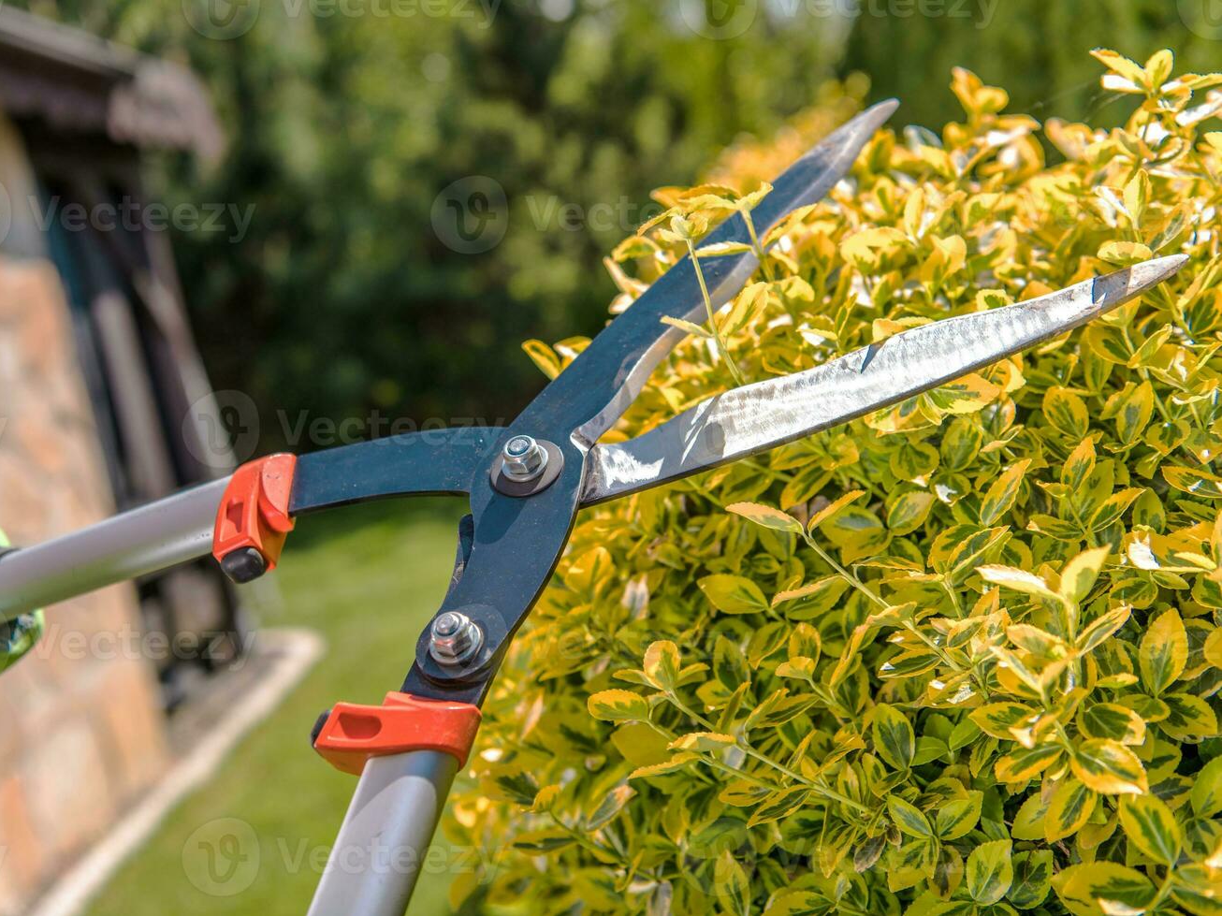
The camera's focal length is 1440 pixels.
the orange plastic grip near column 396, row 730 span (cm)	5.8
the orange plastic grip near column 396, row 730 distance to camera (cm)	49.3
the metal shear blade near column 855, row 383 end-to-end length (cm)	23.0
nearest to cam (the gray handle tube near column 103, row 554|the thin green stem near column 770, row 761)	thin green stem
